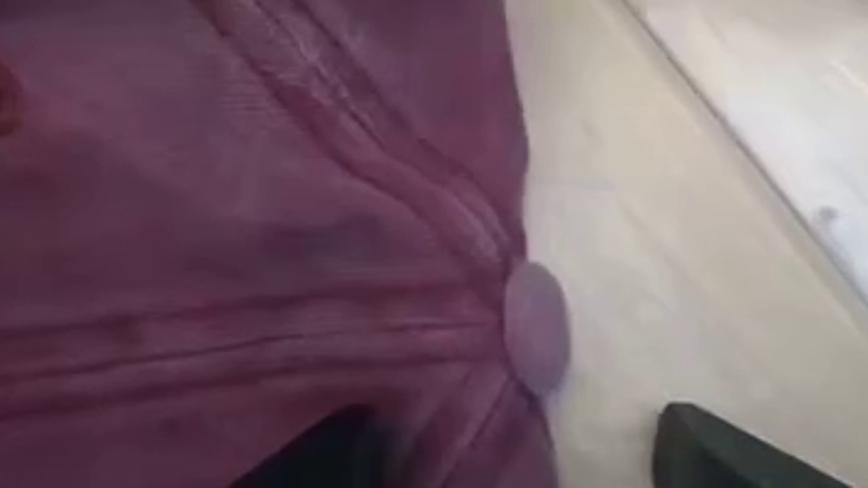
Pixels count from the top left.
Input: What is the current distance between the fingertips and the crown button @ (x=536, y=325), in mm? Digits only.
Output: 16
